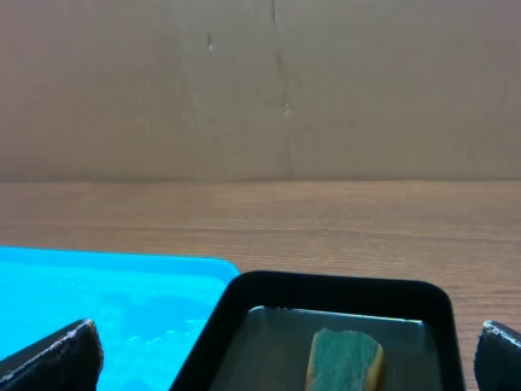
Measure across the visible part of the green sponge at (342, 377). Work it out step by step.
Physical span ≈ 4.7 cm
Endpoints: (307, 369), (375, 386)
Apparent span = √((375 − 307)² + (386 − 369)²) = 70 px
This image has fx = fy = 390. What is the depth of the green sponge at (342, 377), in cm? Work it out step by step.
Depth = focal length × physical span ÷ apparent span = 390 × 4.7 ÷ 70 = 26.2 cm
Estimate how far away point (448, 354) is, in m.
0.279
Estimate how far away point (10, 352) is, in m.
0.347
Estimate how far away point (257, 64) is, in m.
0.578
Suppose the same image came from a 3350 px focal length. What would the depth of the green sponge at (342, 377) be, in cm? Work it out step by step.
Depth = focal length × physical span ÷ apparent span = 3350 × 4.7 ÷ 70 = 224.9 cm
